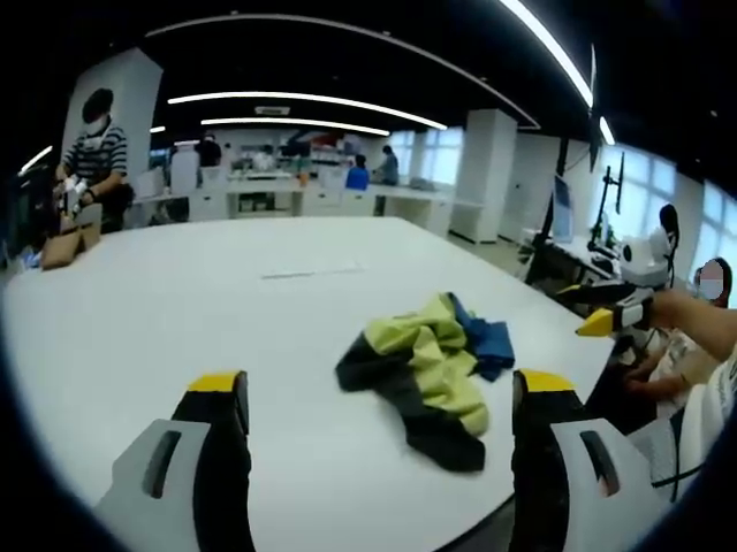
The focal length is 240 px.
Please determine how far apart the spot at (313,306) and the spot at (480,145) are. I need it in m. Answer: 4.39 metres.
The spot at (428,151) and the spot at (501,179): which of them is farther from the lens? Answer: The spot at (428,151).
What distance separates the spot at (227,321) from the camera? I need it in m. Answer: 0.36 metres.
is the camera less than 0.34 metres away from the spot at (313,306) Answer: No.
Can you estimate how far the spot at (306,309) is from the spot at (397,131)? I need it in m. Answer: 6.35 metres.
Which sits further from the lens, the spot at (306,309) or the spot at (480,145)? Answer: The spot at (480,145).
